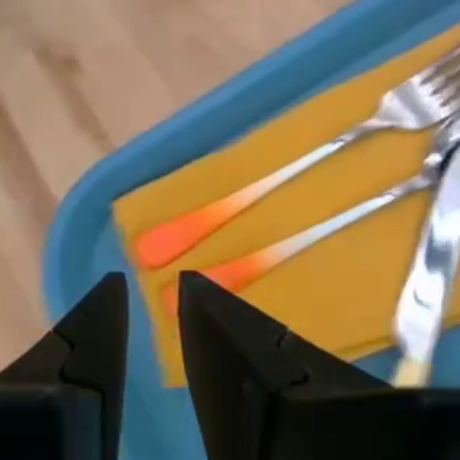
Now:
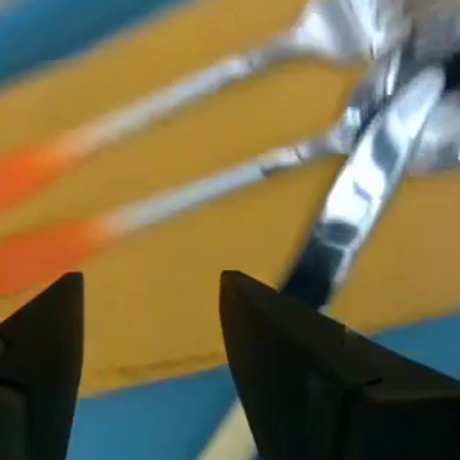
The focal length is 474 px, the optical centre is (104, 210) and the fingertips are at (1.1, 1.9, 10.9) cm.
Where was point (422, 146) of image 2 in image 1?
out of view
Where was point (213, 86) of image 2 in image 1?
[326, 154]
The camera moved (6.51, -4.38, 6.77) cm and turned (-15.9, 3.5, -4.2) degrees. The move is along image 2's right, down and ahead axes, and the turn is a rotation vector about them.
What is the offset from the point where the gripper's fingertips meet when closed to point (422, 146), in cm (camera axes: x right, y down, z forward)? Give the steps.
Same point in image 1: out of view, so can't triangulate
Depth by eye ≈ 14.2 cm
Right of the camera ≈ 9.7 cm
Down from the camera ≈ -1.9 cm
From the fingertips = (right, down, depth) − fingertips = (9.7, -1.9, 14.2) − (1.1, 1.9, 10.9) = (8.6, -3.8, 3.3) cm
Is that point where the fingertips would close? no
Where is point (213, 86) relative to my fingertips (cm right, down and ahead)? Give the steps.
Same point in image 1: (326, 154)
Lens distortion: small
With the camera's turn undone = (326, 154) rotated by (15.9, -3.5, 4.2) degrees = (314, 33)
Parallax in x = 314 − 213 = 101 px
Pixels from centre = 314 − 104 = 210 px
Depth = (focal length × move right − pixels from centre × move ahead) ÷ parallax = (474 × 6.51 − 210 × 6.77) ÷ 101 = (3085.74 − 1421.7) ÷ 101 = 1664.04 ÷ 101 = 16.5 cm
Right of the camera = (x − centre x) × depth ÷ focal length = (213 − 104) × 16.5 ÷ 474 = 3.8 cm
Down from the camera = (y − centre y) × depth ÷ focal length = (86 − 210) × 16.5 ÷ 474 = -4.3 cm
From the fingertips = (right, down, depth) − fingertips = (3.8, -4.3, 16.5) − (1.1, 1.9, 10.9) = (2.7, -6.2, 5.6) cm
Is that point where the fingertips would close? no
